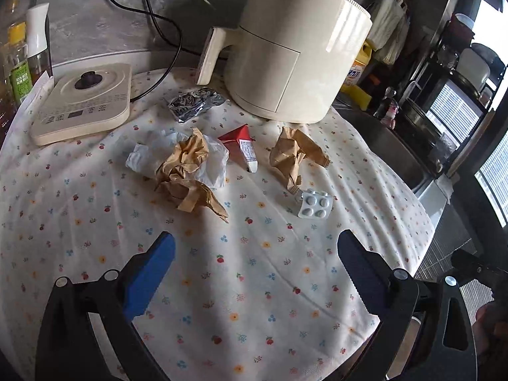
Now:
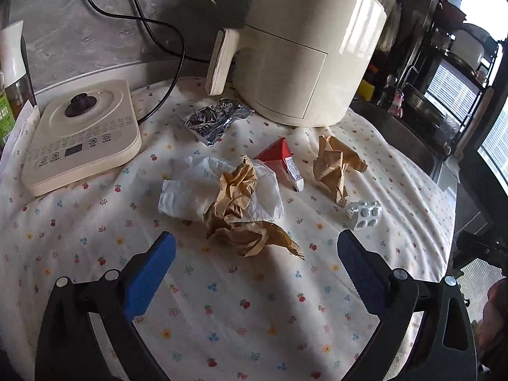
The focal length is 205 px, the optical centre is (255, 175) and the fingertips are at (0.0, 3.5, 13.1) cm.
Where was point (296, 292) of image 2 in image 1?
[217, 253]
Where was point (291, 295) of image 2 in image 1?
[210, 254]
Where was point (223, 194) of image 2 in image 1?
[175, 158]
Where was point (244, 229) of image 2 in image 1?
[177, 183]
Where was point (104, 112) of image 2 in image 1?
[106, 88]
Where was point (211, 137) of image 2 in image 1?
[184, 117]
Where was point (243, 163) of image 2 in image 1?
[192, 134]
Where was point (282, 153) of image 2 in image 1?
[239, 135]
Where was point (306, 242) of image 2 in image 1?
[243, 215]
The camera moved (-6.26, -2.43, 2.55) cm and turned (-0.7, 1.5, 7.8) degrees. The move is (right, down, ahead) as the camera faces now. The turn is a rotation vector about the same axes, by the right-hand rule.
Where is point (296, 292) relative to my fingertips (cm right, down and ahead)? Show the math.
In image 1: (217, 253)
Lens distortion: too large to triangulate
Depth by eye ≈ 14.5 cm
Right of the camera ≈ 3.4 cm
Down from the camera ≈ 9.5 cm
Offset = (right, down, depth) − fingertips = (3.4, 9.5, 14.5) − (0.0, 3.5, 13.1) = (3.4, 6.0, 1.4) cm
Would closing now pinch that exact spot? no
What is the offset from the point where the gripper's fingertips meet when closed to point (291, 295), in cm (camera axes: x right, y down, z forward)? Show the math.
In image 1: (210, 254)
Lens distortion: too large to triangulate
Depth by eye ≈ 14.3 cm
Right of the camera ≈ 3.0 cm
Down from the camera ≈ 9.7 cm
Offset = (right, down, depth) − fingertips = (3.0, 9.7, 14.3) − (0.0, 3.5, 13.1) = (3.0, 6.2, 1.2) cm
Would closing now pinch that exact spot? no
